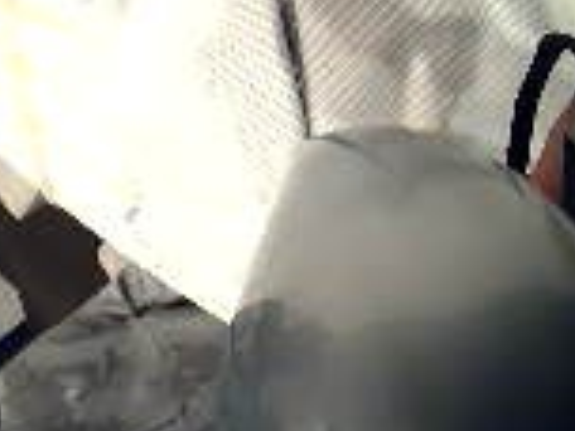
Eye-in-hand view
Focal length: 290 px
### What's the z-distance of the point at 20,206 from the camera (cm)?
81.7 centimeters.

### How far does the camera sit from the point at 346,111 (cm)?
18.0 centimeters.

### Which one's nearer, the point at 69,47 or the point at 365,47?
The point at 365,47.

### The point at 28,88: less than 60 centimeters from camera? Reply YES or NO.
YES.

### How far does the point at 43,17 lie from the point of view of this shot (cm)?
17.9 centimeters.

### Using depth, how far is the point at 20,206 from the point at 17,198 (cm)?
3.5 centimeters.

